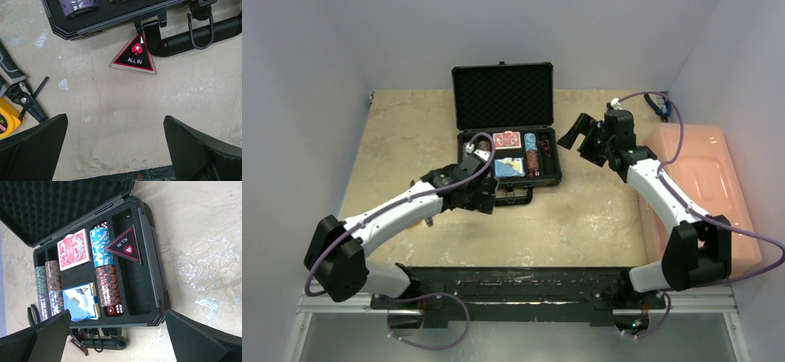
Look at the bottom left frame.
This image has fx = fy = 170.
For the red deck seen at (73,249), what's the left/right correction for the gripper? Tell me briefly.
It's 3.5 inches to the left.
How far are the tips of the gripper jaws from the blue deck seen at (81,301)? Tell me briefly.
About 7.5 inches from the blue deck seen at (81,301).
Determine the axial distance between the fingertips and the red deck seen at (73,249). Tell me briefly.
7.7 inches.
